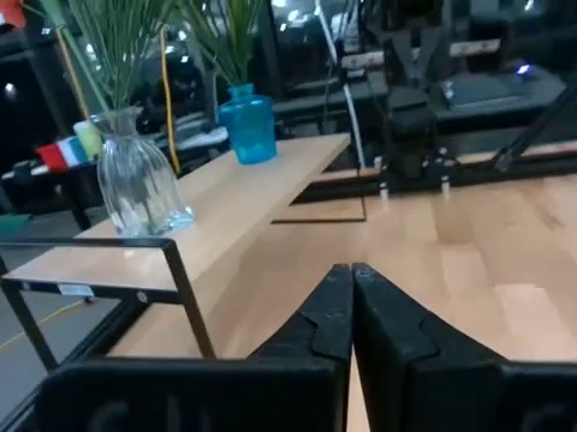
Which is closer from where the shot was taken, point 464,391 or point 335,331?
point 464,391

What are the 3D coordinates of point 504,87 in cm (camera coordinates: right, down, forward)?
(58.1, -34.8, 101.7)

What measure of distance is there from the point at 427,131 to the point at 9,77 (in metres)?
4.109

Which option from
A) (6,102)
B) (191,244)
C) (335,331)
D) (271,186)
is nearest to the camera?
(335,331)

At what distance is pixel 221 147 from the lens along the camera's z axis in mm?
1992

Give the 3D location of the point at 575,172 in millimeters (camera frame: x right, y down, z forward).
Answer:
(485, -74, 631)

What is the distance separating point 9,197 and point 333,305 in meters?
4.985

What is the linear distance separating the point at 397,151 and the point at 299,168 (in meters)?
0.300

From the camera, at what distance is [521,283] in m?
0.409

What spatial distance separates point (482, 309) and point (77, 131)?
2404 mm

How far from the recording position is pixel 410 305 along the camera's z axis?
0.078m

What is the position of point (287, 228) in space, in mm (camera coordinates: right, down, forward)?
(0, 22, 688)

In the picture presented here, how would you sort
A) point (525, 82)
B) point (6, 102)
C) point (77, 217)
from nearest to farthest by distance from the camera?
point (525, 82)
point (77, 217)
point (6, 102)

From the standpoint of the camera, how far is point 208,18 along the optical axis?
453 mm

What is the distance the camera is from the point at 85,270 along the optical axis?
31.7 centimetres

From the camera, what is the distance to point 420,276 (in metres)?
0.463

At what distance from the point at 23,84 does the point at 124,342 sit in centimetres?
398.6

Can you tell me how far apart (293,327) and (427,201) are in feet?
2.094

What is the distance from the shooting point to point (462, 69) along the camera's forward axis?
428 millimetres

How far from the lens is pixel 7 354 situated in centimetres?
213.7

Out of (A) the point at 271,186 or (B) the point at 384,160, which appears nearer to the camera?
(A) the point at 271,186

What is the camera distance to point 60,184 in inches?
100.65

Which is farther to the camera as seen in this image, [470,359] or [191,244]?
[191,244]
